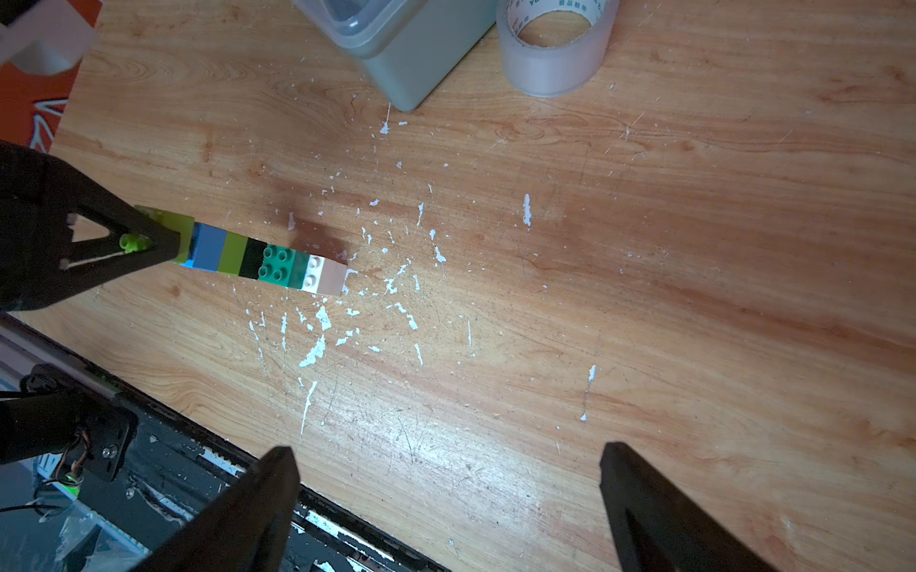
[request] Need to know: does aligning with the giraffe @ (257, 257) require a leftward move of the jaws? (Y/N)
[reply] Y
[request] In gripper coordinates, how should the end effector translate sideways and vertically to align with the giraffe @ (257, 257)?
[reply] Left by 16.6 cm / down by 2.0 cm.
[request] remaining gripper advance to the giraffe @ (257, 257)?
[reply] 19.1 cm.
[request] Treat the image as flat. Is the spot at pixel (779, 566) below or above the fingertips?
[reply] Below.
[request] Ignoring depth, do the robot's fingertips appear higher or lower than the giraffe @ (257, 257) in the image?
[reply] Lower.
